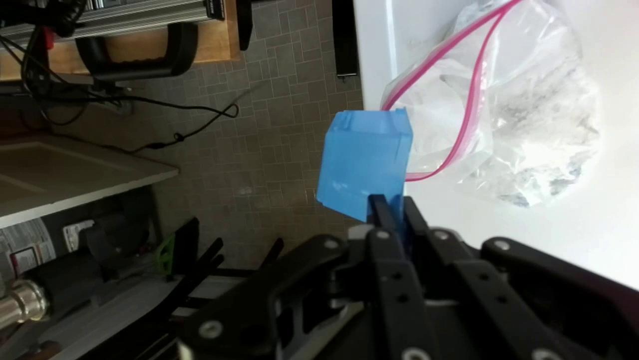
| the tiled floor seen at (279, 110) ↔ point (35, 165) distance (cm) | 101.3 |
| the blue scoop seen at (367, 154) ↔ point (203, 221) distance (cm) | 166.2 |
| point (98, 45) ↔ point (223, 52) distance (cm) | 23.4 |
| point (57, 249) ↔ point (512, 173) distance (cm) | 163.1 |
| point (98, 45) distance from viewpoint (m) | 0.621 |
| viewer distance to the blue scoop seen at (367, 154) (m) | 0.166 |
